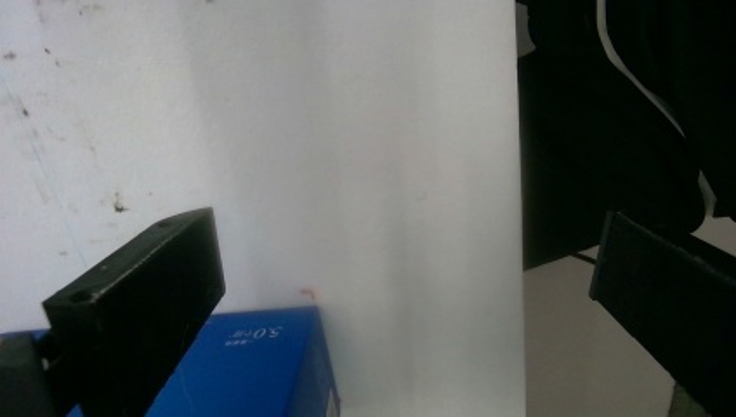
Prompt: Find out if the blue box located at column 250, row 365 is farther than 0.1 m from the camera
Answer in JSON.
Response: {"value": true}

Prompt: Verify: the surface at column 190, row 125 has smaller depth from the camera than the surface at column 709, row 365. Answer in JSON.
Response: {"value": false}

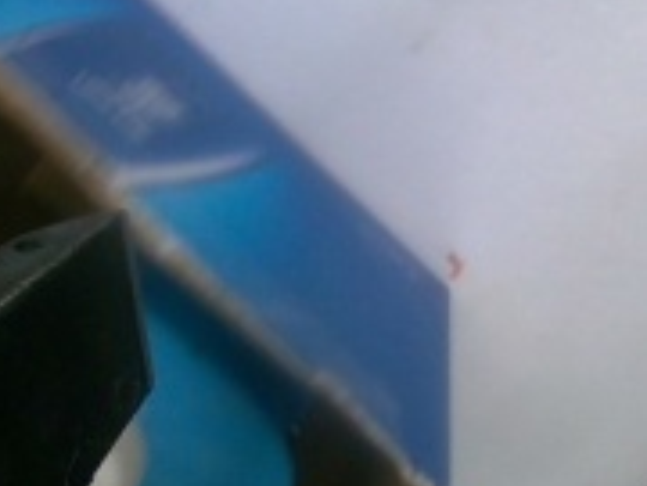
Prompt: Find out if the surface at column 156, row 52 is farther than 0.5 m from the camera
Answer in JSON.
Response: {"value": false}

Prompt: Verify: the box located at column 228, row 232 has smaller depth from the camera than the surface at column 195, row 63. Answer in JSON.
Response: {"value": true}

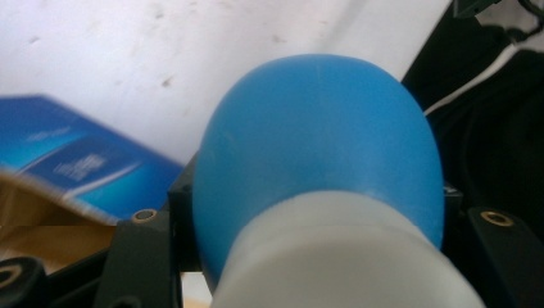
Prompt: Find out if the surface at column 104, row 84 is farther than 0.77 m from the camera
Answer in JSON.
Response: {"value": false}

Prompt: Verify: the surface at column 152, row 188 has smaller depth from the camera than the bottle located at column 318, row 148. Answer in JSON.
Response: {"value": false}

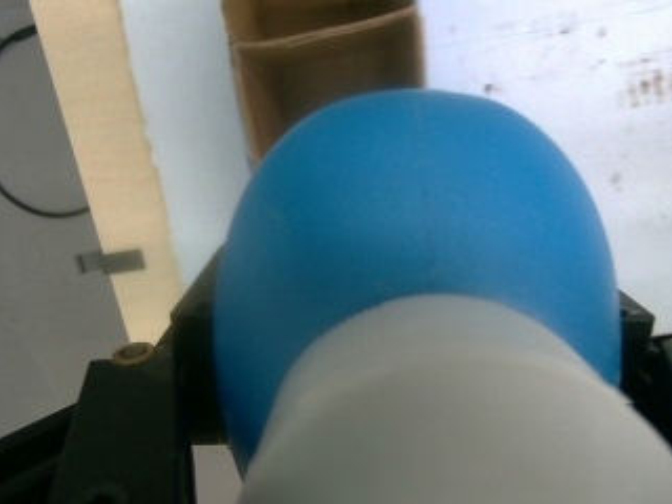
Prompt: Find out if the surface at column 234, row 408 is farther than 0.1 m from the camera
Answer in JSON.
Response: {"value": false}

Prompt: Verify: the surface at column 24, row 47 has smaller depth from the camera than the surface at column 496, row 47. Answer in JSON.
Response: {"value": false}

